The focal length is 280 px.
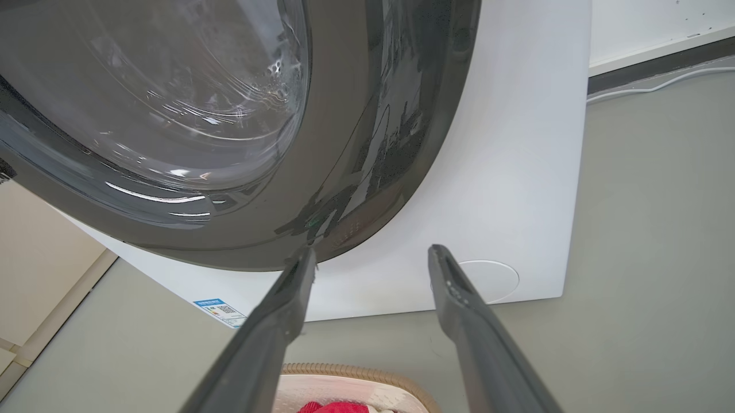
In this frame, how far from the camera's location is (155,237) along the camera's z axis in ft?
1.00

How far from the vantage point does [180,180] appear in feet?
0.94

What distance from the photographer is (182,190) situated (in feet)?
0.94
